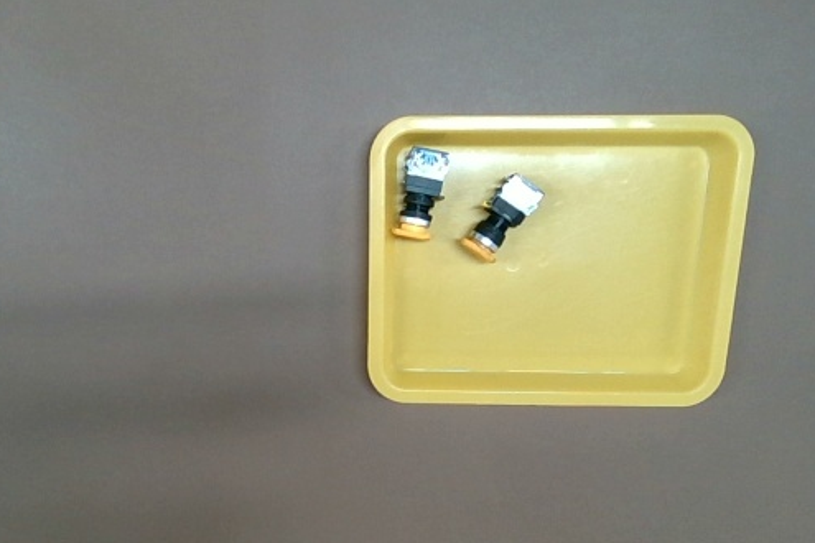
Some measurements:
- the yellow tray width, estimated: 13.1 inches
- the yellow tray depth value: 24.0 inches
